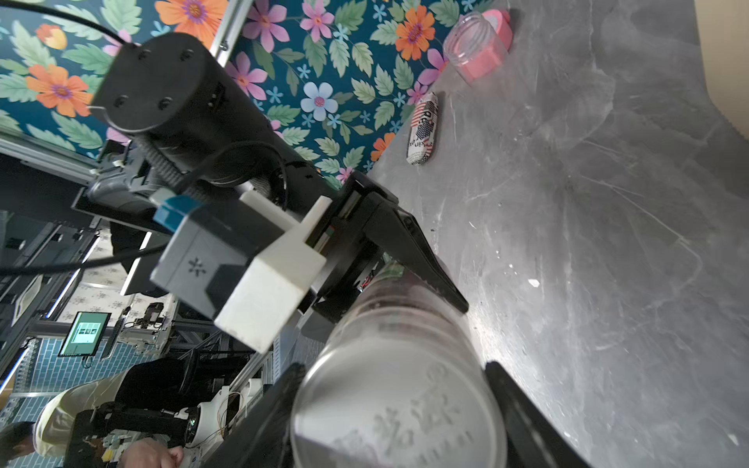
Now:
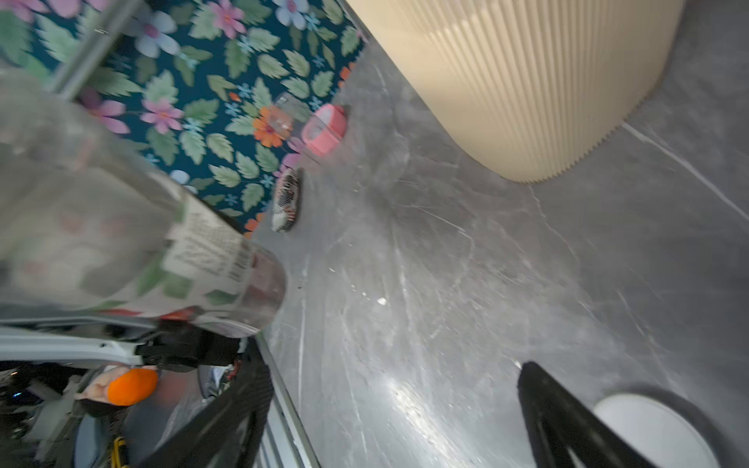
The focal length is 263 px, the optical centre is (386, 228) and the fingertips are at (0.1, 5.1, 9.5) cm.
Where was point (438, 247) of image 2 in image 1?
[634, 251]
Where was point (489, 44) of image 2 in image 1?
out of view
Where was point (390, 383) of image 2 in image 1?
[532, 368]
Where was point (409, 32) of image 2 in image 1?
out of view
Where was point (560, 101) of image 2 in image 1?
out of view
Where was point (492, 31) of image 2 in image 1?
out of view
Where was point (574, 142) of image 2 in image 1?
out of view
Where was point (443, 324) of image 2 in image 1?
[619, 342]
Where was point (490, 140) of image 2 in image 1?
out of view
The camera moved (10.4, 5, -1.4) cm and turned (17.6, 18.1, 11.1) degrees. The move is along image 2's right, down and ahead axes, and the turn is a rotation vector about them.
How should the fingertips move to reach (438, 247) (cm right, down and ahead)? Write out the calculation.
Same point in image 1: (634, 251)
Lens distortion: small
Corrected for the turn = (634, 251) rotated by (-17.6, -18.1, -11.1) degrees = (524, 289)
Disparity in x = 524 - 438 = 86 px
Pixels from centre = 524 - 386 = 138 px
Depth = (focal length * move right - pixels from centre * move ahead) / disparity = (263 * 10.4 - 138 * (-1.4)) / 86 = (2735.2 - (-193.2)) / 86 = 2928.4 / 86 = 34.1 cm
Right of the camera = (x - centre x) * depth / focal length = (438 - 386) * 34.1 / 263 = 6.7 cm
Down from the camera = (y - centre y) * depth / focal length = (247 - 228) * 34.1 / 263 = 2.5 cm
From the fingertips = (right, down, depth) - fingertips = (6.7, 2.5, 34.1) - (0.1, 5.1, 9.5) = (6.6, -2.6, 24.6) cm
Would the fingertips close on that exact spot? no
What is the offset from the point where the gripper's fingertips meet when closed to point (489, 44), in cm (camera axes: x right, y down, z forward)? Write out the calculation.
Same point in image 1: out of view, so can't triangulate
Depth by eye ~ 16.2 cm
Right of the camera ~ 6.3 cm
Down from the camera ~ -10.6 cm
From the fingertips = (right, down, depth) - fingertips = (6.3, -10.6, 16.2) - (0.1, 5.1, 9.5) = (6.2, -15.7, 6.7) cm
Would the fingertips close on that exact spot? no
